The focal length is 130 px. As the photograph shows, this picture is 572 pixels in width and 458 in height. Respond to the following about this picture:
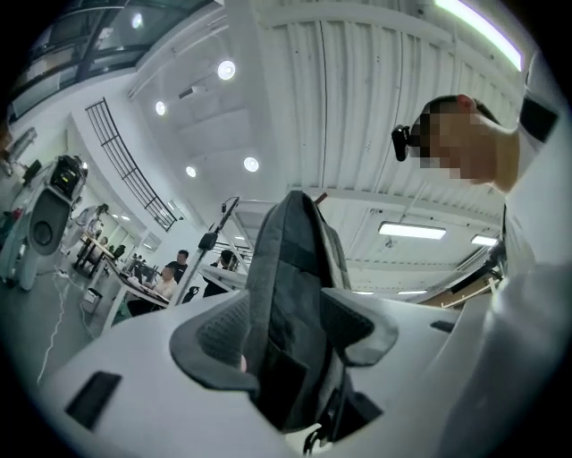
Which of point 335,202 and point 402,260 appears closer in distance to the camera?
point 335,202

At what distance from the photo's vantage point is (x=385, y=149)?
3.543 feet

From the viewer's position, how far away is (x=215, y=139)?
1.43 meters

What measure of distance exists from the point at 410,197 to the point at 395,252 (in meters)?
1.21

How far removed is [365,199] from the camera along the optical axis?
1.44 metres

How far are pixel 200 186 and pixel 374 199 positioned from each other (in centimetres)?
273.2

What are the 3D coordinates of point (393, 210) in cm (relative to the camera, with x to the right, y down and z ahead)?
(134.1, -21.4, 141.9)

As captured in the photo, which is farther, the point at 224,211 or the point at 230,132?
the point at 230,132

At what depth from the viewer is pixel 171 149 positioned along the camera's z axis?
1.64m

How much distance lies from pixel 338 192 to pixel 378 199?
50.5cm

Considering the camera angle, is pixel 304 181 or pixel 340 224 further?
pixel 340 224

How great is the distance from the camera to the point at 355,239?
2108 millimetres

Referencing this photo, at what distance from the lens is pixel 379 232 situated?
4.901ft

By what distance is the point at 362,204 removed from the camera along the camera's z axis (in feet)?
4.86

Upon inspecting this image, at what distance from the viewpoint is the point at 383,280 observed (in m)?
2.77

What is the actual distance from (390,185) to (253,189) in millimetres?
1840

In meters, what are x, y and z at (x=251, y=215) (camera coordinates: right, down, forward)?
(-0.212, -0.077, 0.807)

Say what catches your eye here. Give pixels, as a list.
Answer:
- backpack [290,287]
